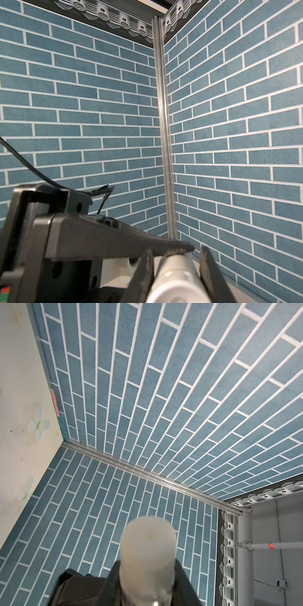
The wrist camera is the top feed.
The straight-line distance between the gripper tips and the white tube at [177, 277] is 2.9 centimeters.
